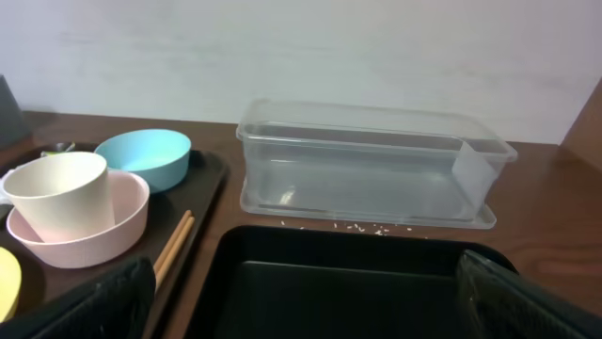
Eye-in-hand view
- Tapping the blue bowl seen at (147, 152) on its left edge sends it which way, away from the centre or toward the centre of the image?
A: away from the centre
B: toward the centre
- B
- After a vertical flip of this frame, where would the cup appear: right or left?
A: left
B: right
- A
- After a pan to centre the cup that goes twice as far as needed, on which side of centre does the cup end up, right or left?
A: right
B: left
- A
